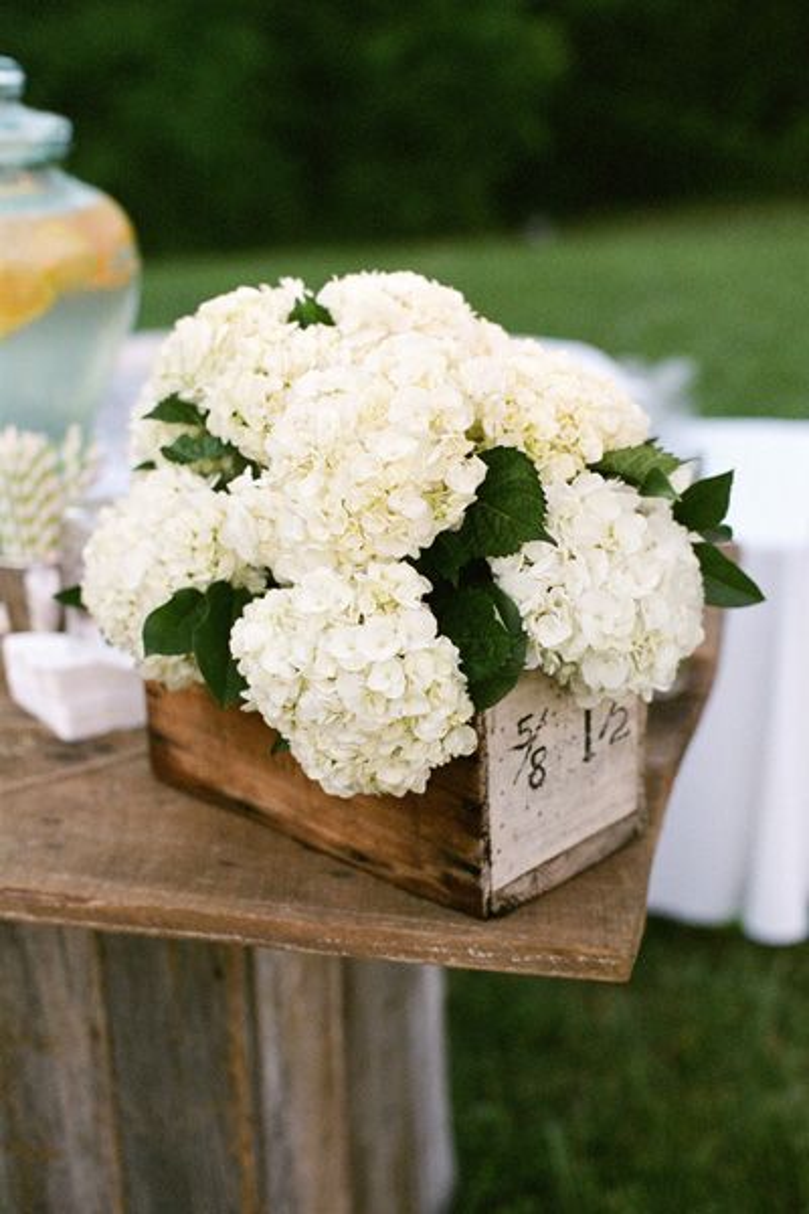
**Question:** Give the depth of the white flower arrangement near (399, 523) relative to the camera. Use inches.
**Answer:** About 58.2 in.

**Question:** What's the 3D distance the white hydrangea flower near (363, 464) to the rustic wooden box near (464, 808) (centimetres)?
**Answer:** My estimate is 25.1 cm.

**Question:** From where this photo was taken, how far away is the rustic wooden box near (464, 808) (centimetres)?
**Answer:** The rustic wooden box near (464, 808) sits about 155.8 cm away.

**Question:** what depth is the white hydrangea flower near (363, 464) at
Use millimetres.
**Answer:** Around 1468 mm.

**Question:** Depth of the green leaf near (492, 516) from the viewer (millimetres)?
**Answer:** Its depth is about 1519 mm.

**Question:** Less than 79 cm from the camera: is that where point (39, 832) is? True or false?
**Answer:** false

